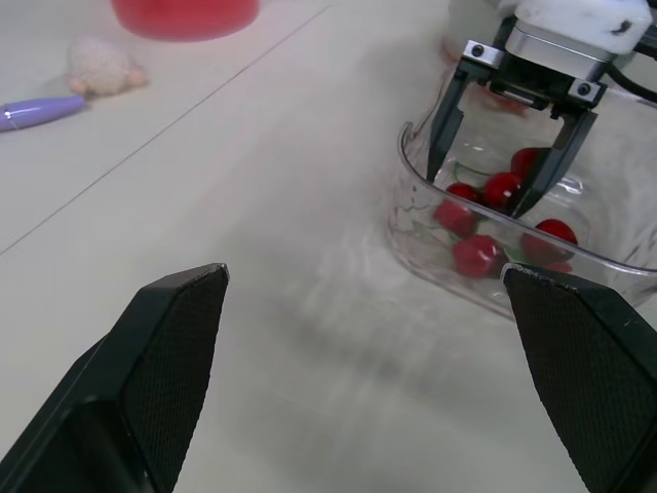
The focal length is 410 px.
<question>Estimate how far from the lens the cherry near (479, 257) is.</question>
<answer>Roughly 22.2 centimetres</answer>
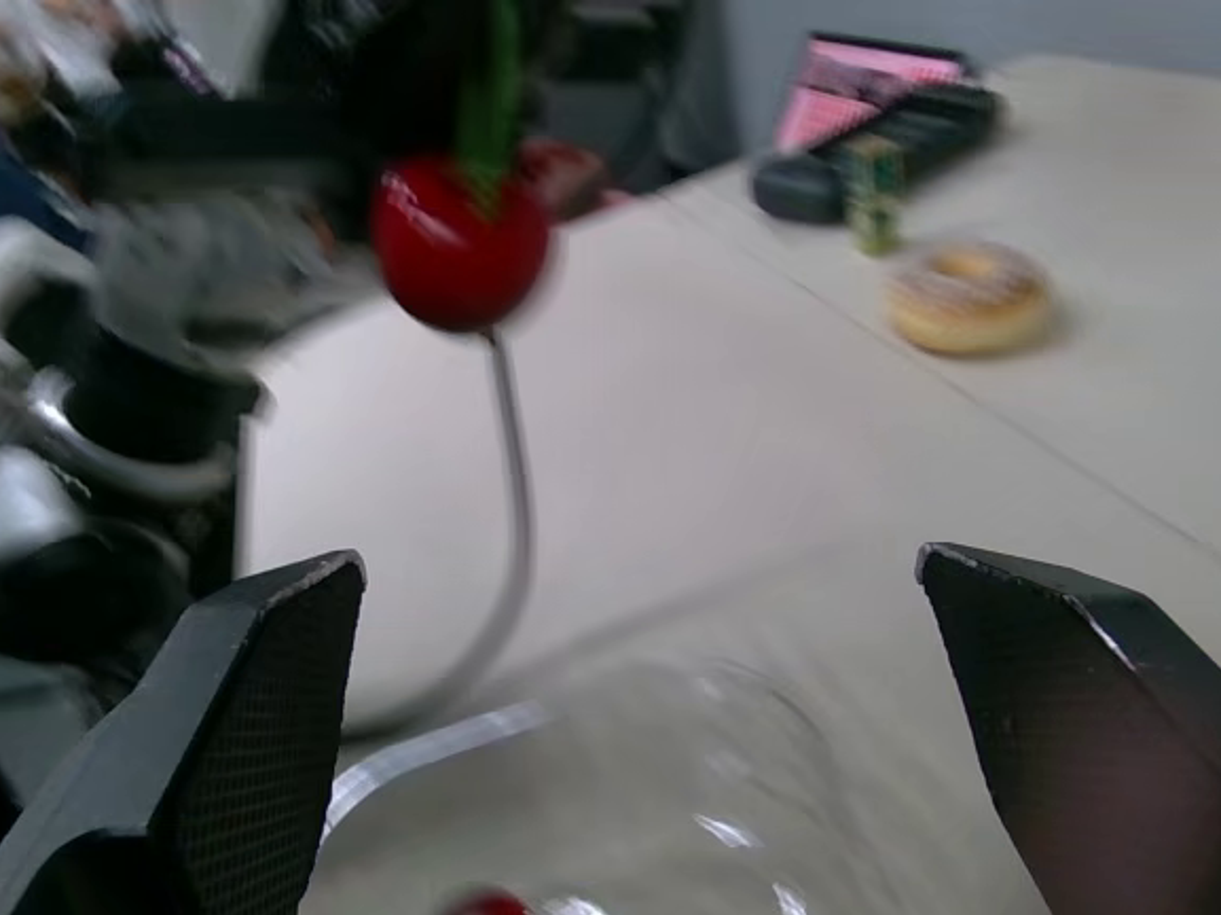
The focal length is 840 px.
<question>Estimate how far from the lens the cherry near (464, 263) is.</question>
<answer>Roughly 13.2 centimetres</answer>
